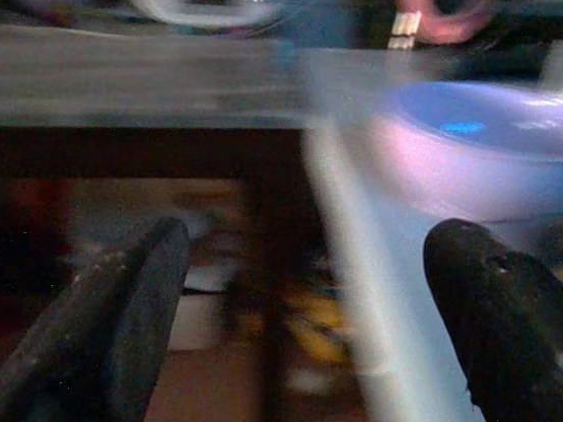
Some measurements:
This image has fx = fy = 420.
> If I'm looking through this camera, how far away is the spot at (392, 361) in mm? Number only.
197
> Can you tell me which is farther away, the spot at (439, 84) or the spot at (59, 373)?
spot at (439, 84)
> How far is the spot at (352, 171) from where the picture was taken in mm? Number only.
334
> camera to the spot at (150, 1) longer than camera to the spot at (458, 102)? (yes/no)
Yes.
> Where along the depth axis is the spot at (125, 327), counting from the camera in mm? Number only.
63
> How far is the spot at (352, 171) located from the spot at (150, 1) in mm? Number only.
571
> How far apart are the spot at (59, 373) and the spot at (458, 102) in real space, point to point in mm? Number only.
343
